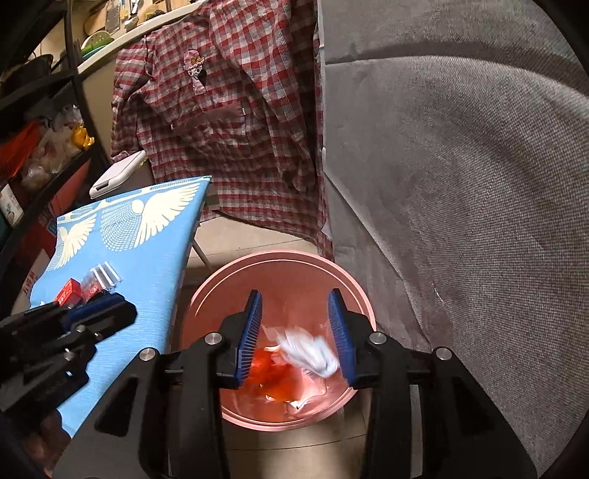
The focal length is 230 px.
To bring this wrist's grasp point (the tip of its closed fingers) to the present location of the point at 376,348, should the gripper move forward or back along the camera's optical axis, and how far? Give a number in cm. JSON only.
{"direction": "back", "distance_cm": 5.7}

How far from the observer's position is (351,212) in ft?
1.010

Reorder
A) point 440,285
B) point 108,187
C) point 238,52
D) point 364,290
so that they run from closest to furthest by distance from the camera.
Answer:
point 440,285, point 364,290, point 238,52, point 108,187

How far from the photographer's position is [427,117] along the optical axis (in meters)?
0.107

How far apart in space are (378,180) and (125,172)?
0.735m

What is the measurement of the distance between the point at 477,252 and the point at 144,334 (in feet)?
1.007

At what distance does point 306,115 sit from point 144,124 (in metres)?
0.629

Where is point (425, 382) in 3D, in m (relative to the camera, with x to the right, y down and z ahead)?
(0.047, 0.051, 0.060)

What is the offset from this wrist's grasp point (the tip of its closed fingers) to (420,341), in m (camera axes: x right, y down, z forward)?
(0.108, 0.049, 0.030)

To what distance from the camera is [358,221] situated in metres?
0.288

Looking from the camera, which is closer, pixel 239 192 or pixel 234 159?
pixel 234 159

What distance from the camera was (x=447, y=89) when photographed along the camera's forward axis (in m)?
0.080

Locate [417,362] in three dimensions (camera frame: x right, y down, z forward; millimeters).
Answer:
(45, 44, 65)

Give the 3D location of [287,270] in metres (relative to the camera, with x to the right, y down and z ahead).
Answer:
(-0.010, 0.045, 0.353)

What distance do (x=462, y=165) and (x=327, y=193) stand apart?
31.1 centimetres

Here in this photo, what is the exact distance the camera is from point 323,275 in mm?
329

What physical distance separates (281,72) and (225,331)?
1.316 ft

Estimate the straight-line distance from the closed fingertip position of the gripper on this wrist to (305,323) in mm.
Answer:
313

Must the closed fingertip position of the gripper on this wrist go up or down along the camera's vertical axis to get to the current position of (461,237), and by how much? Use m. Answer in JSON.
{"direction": "up", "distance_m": 0.039}

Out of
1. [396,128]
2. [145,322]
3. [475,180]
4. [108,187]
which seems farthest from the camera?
[108,187]

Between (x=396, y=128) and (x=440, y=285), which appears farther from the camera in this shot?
(x=396, y=128)

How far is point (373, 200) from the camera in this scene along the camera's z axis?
9.12 inches

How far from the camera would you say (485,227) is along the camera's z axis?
0.082 m

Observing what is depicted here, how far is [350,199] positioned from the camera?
299mm

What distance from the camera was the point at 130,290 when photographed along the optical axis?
0.833 feet

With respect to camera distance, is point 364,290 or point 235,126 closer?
point 364,290

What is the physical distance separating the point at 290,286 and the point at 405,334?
221 millimetres
